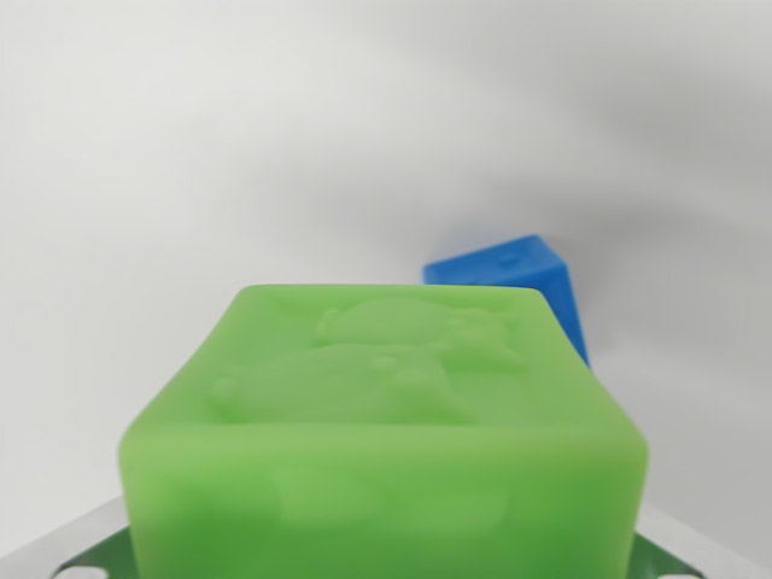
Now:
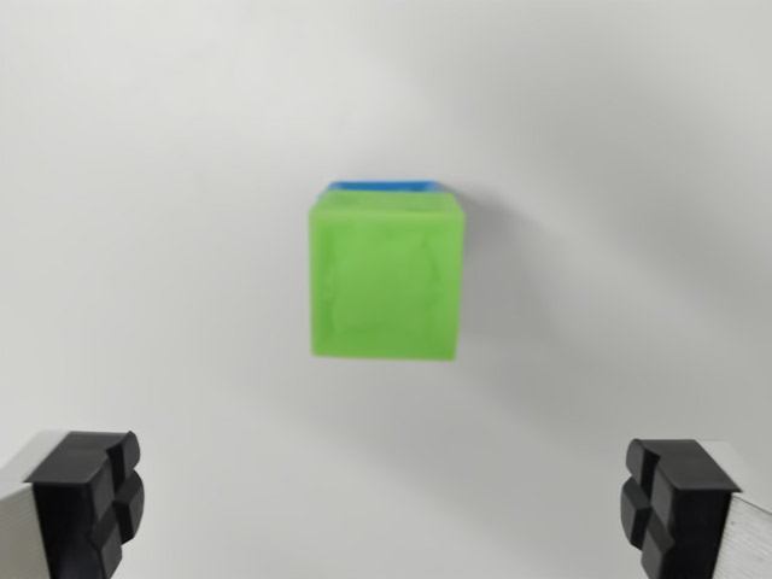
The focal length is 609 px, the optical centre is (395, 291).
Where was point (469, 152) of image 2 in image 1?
[565, 193]
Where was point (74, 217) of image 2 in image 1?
[171, 375]
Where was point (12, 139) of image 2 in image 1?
[90, 316]
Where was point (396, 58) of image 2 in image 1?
[460, 119]
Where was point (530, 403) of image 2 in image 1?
[700, 439]
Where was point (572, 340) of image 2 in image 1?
[732, 360]
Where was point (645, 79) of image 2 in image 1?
[746, 57]
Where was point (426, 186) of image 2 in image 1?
[529, 241]
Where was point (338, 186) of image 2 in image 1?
[433, 271]
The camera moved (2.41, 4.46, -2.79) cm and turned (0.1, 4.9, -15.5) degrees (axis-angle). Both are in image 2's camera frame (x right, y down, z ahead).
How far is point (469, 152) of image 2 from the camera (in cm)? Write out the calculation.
Match in image 1: (565, 193)
Lens distortion: small
Without the rotation = (565, 193) rotated by (-0.1, -4.9, 15.5) degrees = (530, 237)
Disparity in y = 237 - 152 = 85 px
Pixels from centre = 237 - 291 = -54 px
Depth = (focal length * move down - pixels from centre * move ahead) / disparity = (609 * 4.46 - (-54) * (-2.79)) / 85 = (2716.14 - 150.66) / 85 = 2565.48 / 85 = 30.2 cm
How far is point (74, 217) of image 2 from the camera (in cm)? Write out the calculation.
Match in image 1: (171, 375)
Lens distortion: small
Without the rotation = (171, 375) rotated by (-0.1, -4.9, 15.5) degrees = (95, 307)
Disparity in y = 307 - 217 = 90 px
Pixels from centre = 307 - 291 = 16 px
Depth = (focal length * move down - pixels from centre * move ahead) / disparity = (609 * 4.46 - 16 * (-2.79)) / 90 = (2716.14 - (-44.64)) / 90 = 2760.78 / 90 = 30.7 cm
